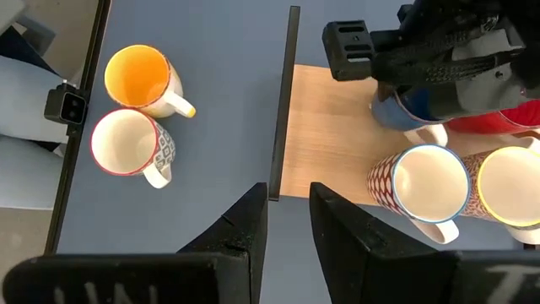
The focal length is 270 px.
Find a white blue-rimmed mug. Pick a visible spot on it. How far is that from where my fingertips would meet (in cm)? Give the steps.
Where the fingertips would meet: pixel (295, 197), depth ≈ 10.9 cm
White blue-rimmed mug: pixel (418, 182), depth ≈ 29.7 cm
Forward = object depth − fingertip depth = 29.7 − 10.9 = 18.8 cm
Right of the fingertips ≈ 15.3 cm
Down from the fingertips ≈ 1.6 cm
Distance = √(forward² + right² + down²) = √(18.8² + 15.3² + 1.6²) = 24.3 cm
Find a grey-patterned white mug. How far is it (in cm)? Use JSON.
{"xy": [132, 143], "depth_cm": 39.0}
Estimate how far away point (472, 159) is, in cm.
31.9
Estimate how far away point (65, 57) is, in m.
1.049
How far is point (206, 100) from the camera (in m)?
0.456
